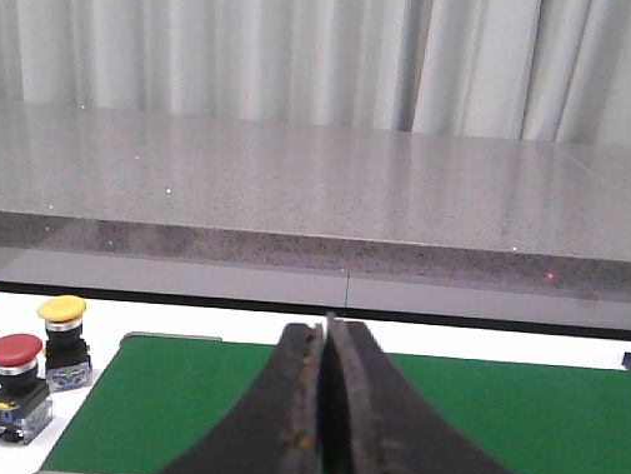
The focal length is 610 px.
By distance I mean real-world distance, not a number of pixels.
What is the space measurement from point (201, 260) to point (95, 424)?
0.289m

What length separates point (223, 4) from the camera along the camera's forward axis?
3.882 ft

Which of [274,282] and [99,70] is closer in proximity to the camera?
[274,282]

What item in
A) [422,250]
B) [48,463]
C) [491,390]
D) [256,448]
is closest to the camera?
[256,448]

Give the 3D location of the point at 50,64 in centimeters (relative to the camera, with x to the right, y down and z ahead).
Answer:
(-50.8, -33.1, 118.4)

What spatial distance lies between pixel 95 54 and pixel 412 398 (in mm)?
1224

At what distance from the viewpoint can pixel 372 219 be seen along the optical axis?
2.300ft

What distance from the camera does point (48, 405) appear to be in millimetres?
490

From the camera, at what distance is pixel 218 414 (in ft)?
1.330

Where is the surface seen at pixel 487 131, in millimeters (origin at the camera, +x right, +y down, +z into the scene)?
(349, -212, 1232)

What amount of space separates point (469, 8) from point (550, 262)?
726mm

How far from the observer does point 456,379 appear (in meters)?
0.454

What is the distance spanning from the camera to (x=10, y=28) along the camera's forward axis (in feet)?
3.882

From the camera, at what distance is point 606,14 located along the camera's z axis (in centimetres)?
114.1

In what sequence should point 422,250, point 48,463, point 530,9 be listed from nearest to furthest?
point 48,463
point 422,250
point 530,9

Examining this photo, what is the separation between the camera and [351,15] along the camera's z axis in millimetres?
1179

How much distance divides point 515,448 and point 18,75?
1185 millimetres

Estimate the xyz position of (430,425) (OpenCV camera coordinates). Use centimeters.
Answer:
(1.5, 2.4, 8.0)

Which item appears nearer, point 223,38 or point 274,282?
point 274,282

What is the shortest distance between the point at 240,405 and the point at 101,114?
3.880ft

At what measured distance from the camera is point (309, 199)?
0.757 m

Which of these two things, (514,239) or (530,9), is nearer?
(514,239)

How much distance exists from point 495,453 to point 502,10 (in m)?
0.974
